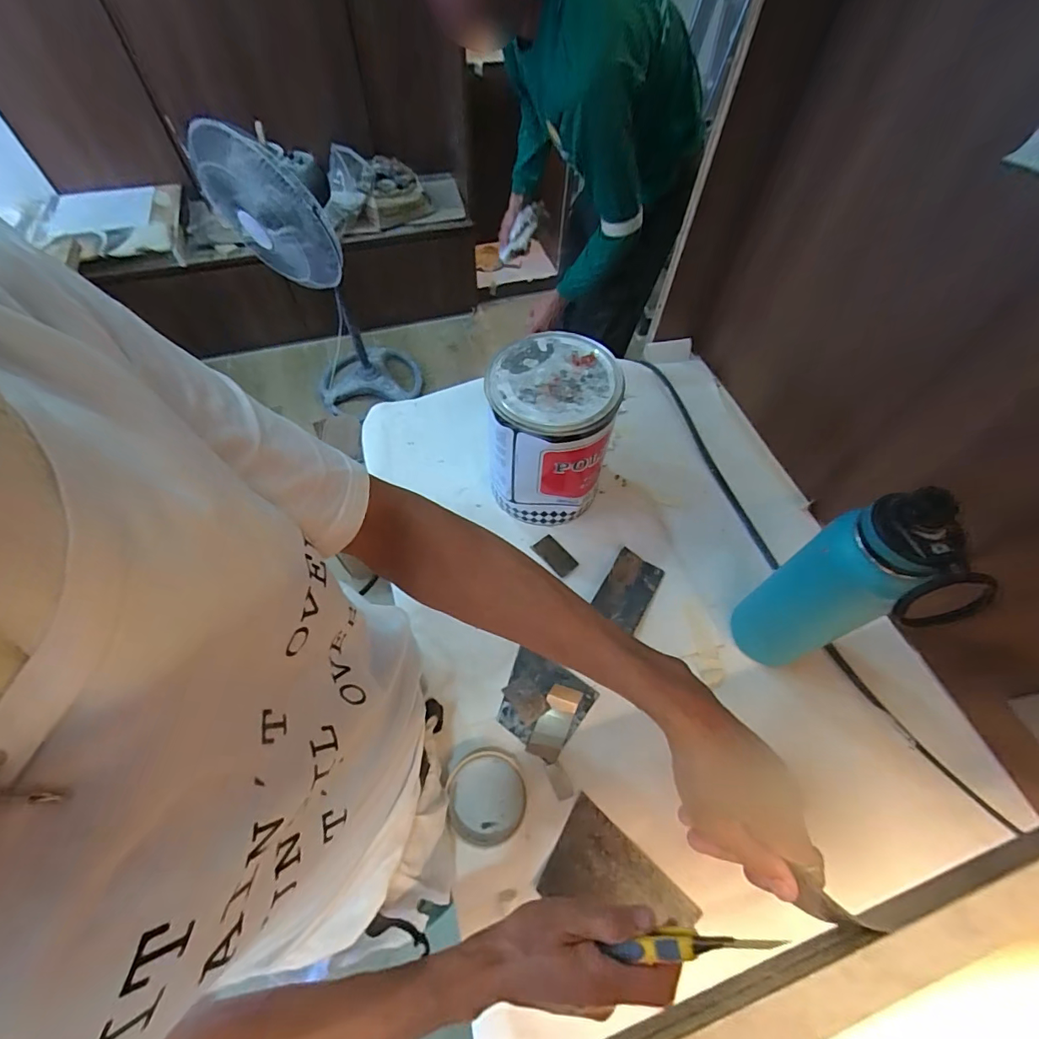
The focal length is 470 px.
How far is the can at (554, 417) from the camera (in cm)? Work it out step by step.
Edge pixels: (554, 331), (554, 526)
Physical size ≈ 25.9 cm
Size in the image = 526 − 331 = 195 px
Depth = focal length × physical size / size in the image = 470 × 25.9 / 195 = 62.4 cm
